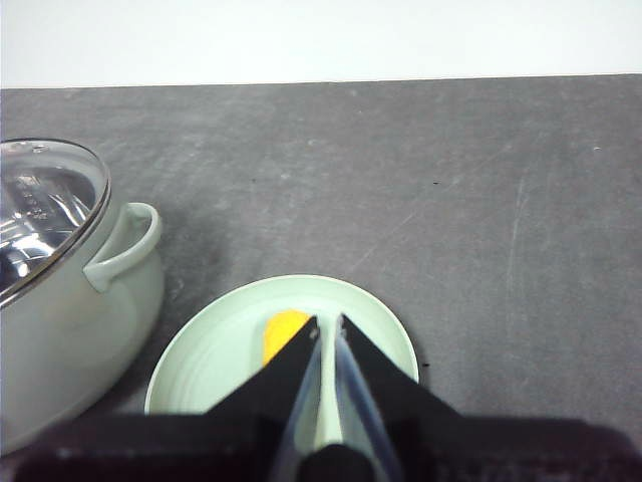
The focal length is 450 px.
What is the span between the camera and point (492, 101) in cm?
65.7

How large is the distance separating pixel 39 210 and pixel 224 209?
183 millimetres

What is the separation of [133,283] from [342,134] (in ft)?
1.25

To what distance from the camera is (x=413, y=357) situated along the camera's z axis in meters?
0.33

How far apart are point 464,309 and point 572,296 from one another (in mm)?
91

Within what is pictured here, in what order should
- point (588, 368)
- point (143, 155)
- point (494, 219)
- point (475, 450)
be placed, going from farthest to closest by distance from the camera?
point (143, 155) → point (494, 219) → point (588, 368) → point (475, 450)

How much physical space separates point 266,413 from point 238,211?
465mm

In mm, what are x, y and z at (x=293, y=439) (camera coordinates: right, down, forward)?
(-6, 36, 81)

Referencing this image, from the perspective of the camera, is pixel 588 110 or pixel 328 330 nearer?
pixel 328 330

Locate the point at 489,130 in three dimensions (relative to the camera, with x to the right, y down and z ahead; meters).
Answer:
(0.211, -0.145, 0.600)

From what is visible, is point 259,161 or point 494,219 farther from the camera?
point 259,161

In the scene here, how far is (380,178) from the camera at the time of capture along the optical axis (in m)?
0.55

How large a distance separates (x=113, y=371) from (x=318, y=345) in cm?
28.6

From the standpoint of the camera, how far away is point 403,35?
2.276ft

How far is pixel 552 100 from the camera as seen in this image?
0.64 m

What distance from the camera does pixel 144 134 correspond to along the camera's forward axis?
69.2cm

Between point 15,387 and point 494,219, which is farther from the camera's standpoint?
point 494,219

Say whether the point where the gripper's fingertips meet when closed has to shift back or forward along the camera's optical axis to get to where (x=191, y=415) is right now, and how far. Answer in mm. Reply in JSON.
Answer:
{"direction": "back", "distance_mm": 77}

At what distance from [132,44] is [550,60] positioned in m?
0.68

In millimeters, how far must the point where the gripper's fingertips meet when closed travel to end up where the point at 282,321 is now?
225

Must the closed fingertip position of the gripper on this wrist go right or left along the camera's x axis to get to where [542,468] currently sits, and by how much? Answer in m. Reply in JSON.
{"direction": "right", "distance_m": 0.025}

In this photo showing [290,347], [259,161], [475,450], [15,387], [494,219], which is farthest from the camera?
[259,161]

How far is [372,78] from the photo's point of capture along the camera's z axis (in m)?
0.75

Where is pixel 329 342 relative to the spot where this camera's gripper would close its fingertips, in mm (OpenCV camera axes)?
(0, 60, 243)

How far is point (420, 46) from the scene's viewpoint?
27.58 inches

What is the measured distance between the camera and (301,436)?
0.09 metres

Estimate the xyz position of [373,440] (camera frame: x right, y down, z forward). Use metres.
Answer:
(0.008, 0.035, 0.080)
